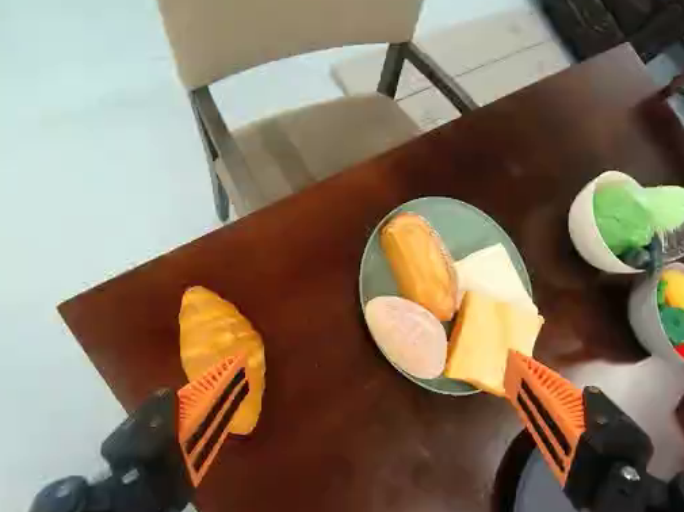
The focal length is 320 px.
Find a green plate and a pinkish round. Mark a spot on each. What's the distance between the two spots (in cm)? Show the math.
Green plate: at (449, 217), depth: about 44.9 cm
Pinkish round: at (405, 337), depth: about 33.8 cm
Difference in the image plane: about 16.7 cm
Depth difference = 44.9 - 33.8 = 11.1 cm
Distance = sqrt(difference in the image plane^2 + depth difference^2) = sqrt(16.7^2 + 11.1^2) = 20.1 cm
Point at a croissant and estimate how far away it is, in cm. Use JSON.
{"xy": [209, 329], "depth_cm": 28.9}
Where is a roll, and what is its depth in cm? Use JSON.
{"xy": [419, 263], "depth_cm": 36.4}
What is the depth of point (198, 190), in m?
1.07
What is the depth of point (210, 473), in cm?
30.0
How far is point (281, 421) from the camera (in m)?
0.33
